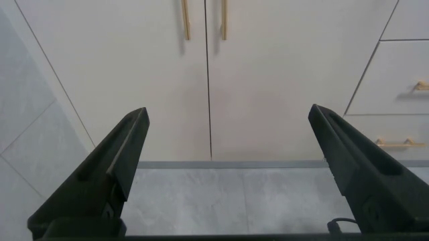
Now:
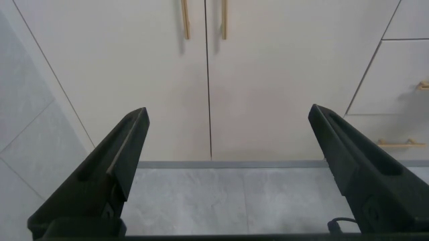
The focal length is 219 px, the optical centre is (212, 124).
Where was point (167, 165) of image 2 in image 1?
[167, 166]
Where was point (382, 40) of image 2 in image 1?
[380, 41]
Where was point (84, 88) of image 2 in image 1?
[84, 89]
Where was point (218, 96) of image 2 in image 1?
[218, 97]
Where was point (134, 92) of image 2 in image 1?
[134, 93]
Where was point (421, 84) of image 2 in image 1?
[419, 85]
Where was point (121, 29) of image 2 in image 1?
[122, 30]
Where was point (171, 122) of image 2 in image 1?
[172, 123]
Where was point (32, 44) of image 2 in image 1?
[34, 45]
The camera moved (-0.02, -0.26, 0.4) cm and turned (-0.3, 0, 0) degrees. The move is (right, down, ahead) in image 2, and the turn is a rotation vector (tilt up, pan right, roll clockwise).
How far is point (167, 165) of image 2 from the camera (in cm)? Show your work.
Same point in image 1: (167, 166)
Lens distortion: small
With the camera's turn undone = (167, 166) rotated by (0.3, 0, 0) degrees = (167, 165)
Shift in x = 167 - 167 = 0 px, too small to triangulate
Depth by eye: about 87.9 cm
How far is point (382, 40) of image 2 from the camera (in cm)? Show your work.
Same point in image 1: (380, 41)
Lens distortion: too large to triangulate
Depth by eye: about 49.4 cm
